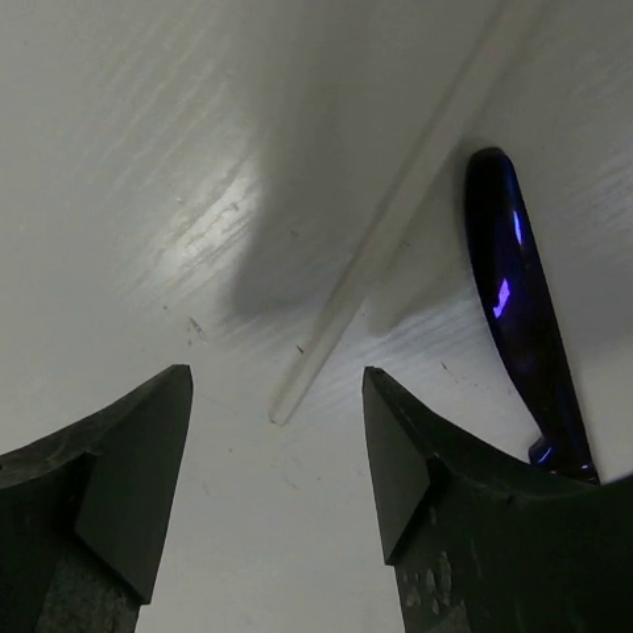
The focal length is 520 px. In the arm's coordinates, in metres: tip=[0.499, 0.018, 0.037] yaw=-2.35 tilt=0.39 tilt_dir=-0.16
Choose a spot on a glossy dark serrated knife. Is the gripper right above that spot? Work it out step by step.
Glossy dark serrated knife: pixel (501, 244)
Spot straight below the gripper: (290, 343)
Error right in the image ≈ 0.055 m
Error up in the image ≈ 0.042 m
Image right, in the arm's axes = (cos(yaw), sin(yaw)) = (cos(-2.35), sin(-2.35)) = (-0.703, -0.711)
Image up, in the arm's axes = (-sin(yaw), cos(yaw)) = (0.711, -0.703)
Move = error right × image right + error up × image up = 0.055 × (-0.703, -0.711) + 0.042 × (0.711, -0.703) = (-0.009, -0.069) m
Goal = tip + move = (0.499, 0.018) + (-0.009, -0.069) = (0.490, -0.051) m
Distance to move = √((-0.009)² + (-0.069)²) = 0.070 m
Lined up (within 0.02 m)? 0.070 ≥ 0.02, so no
